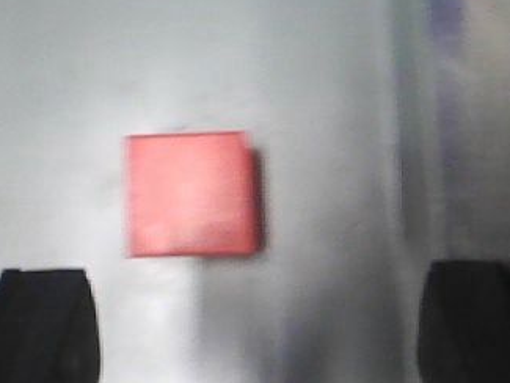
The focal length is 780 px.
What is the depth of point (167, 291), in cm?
24.7
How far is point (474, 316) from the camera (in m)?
0.101
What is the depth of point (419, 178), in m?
0.244
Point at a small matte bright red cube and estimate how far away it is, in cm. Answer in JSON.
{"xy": [190, 181], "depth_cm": 21.5}
